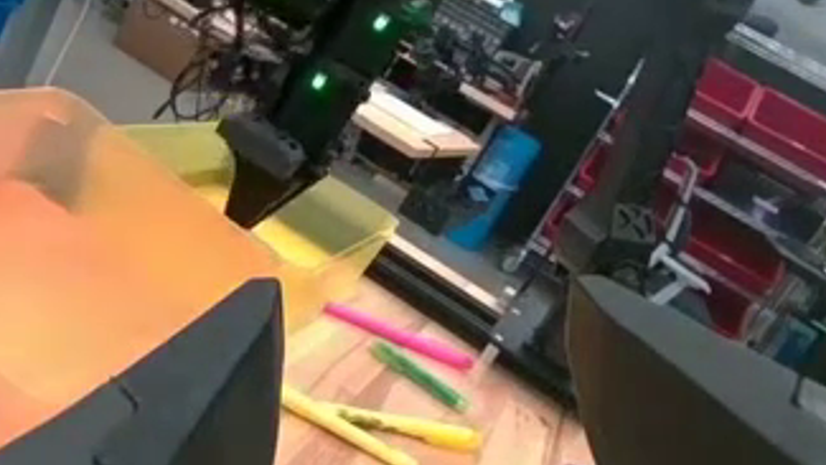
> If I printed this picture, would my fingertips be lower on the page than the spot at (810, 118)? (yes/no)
Yes.
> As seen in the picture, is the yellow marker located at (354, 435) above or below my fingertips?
The yellow marker located at (354, 435) appears below the fingertips in the picture.
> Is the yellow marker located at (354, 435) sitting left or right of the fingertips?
Hmm, left.
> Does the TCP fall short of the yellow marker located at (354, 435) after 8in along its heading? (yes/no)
yes
